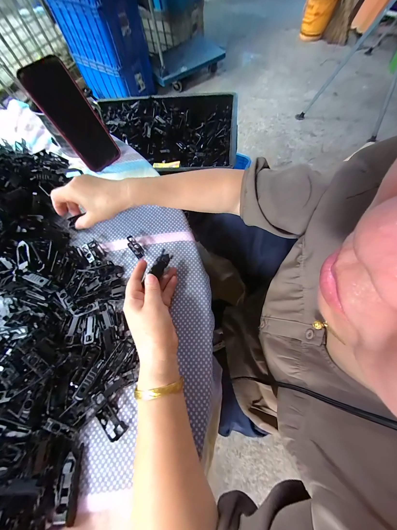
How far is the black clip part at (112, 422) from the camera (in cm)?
22.7
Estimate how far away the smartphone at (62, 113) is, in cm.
34.3
